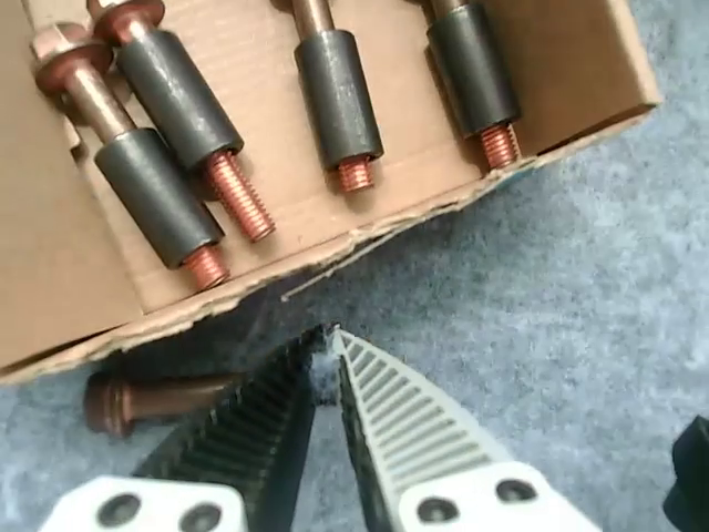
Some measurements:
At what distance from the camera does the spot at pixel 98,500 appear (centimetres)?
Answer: 7.1 cm
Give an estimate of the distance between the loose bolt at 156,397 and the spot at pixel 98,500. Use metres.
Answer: 0.065 m
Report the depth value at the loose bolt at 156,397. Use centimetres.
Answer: 13.4 cm
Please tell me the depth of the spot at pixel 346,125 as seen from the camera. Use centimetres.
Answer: 13.7 cm
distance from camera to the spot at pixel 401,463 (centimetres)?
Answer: 8.4 cm
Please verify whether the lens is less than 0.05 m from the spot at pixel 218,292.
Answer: Nope
